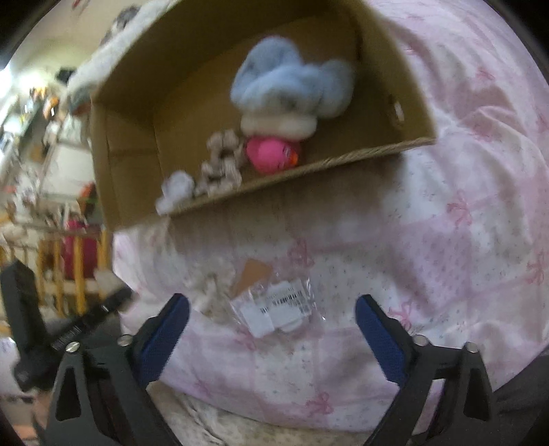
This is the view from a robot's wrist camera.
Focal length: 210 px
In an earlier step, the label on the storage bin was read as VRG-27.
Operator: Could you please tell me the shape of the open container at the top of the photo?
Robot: It looks rectangular, with straight sides.
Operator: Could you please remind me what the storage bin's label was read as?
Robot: The storage bin's label was read as VRG-27.
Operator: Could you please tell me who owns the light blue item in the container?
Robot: I'm sorry, but the photo can't tell me who owns the light blue item.
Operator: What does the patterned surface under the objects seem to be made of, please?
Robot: Fabric, it seems
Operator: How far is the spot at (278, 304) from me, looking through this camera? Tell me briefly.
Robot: It's about 6.2 inches away.
